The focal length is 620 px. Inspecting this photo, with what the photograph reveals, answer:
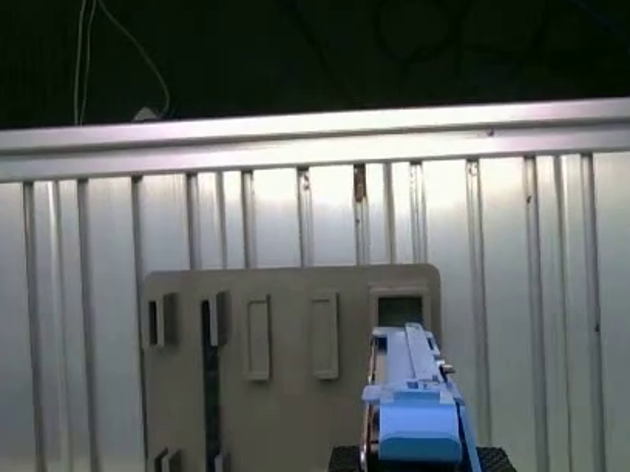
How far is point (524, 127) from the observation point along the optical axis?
0.423m

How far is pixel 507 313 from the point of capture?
1.382 feet

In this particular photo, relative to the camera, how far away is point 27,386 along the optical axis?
18.23 inches

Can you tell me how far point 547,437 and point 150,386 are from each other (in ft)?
0.929

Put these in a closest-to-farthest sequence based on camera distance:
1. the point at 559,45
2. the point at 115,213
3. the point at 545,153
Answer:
the point at 545,153 < the point at 115,213 < the point at 559,45

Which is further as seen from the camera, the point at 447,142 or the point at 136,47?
the point at 136,47

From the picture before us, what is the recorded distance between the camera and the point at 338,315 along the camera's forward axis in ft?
1.394

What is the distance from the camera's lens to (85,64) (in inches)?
52.46

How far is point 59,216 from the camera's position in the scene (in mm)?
462

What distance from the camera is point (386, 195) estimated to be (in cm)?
43.5

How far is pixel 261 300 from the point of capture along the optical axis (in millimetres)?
423

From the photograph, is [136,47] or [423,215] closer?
[423,215]

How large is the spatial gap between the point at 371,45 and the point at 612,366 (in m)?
0.970

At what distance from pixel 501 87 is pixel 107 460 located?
1.024 metres

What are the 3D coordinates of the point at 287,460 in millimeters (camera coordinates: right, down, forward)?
(-18, 158, 432)

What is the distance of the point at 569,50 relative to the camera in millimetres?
1192

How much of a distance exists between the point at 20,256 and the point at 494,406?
14.07 inches

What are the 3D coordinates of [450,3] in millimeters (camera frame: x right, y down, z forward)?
(276, -474, 1229)

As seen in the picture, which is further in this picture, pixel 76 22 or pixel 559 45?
pixel 76 22

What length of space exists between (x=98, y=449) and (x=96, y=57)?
1061 millimetres

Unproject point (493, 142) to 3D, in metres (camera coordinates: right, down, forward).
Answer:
(0.126, -0.066, 0.422)

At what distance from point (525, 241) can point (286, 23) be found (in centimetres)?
98.5

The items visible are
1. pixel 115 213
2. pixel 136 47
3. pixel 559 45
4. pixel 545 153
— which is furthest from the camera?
pixel 136 47
